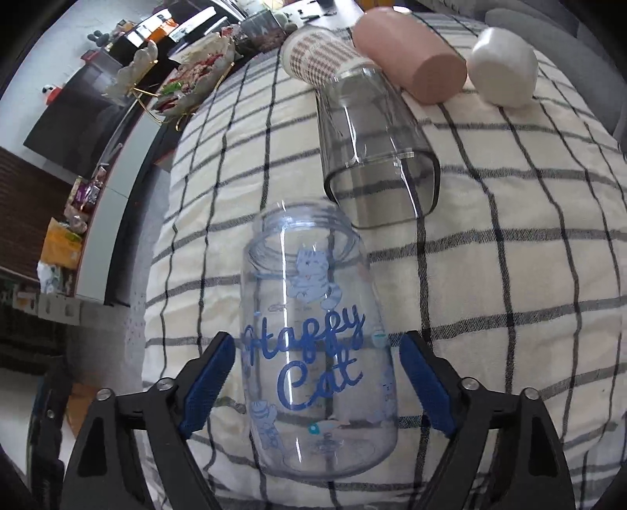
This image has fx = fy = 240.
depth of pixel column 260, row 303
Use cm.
9.4 cm
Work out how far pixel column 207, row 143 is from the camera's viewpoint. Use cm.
26.1 cm
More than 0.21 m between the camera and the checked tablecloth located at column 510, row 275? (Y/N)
N
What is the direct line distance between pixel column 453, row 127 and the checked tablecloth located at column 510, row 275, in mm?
123 mm
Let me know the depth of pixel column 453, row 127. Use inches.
5.8 in
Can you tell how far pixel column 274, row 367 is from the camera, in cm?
8.2 cm
